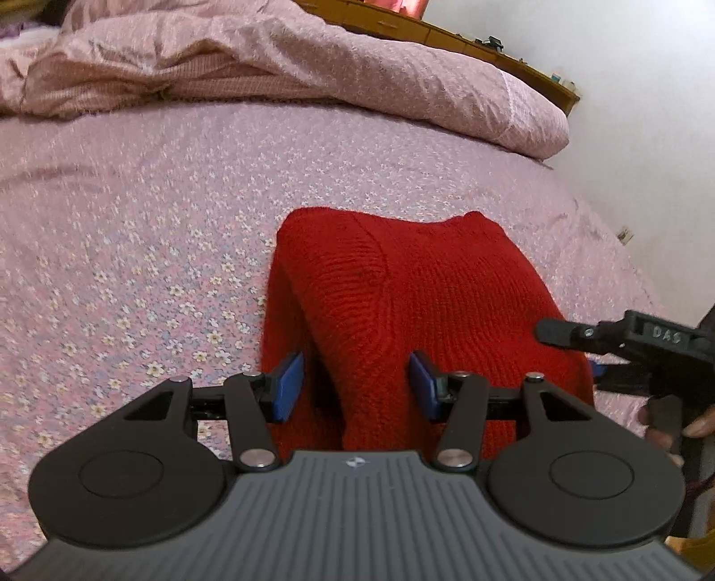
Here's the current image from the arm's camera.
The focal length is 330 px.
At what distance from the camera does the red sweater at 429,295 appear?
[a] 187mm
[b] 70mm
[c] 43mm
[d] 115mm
[a] 187mm

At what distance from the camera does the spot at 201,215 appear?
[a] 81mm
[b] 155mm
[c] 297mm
[c] 297mm

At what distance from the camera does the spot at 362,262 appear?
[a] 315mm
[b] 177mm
[b] 177mm

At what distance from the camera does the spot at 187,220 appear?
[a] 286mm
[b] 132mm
[a] 286mm

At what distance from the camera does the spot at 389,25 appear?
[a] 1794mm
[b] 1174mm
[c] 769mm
[a] 1794mm

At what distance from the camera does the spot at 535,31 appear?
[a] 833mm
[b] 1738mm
[b] 1738mm

